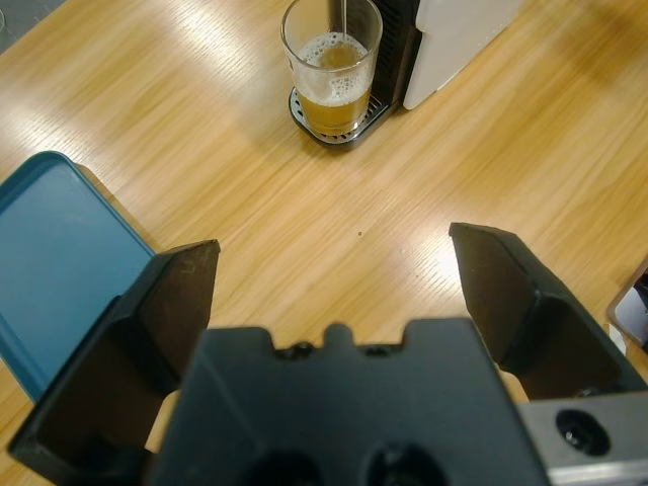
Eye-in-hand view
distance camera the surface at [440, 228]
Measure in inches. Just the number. 11.8
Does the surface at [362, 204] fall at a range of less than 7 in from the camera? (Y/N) N
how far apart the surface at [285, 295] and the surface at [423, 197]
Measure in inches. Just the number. 6.7
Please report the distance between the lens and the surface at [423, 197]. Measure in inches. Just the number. 12.0
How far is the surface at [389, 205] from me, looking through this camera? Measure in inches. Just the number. 12.0
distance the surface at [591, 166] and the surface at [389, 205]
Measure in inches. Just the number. 8.5
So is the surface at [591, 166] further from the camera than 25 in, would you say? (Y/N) N
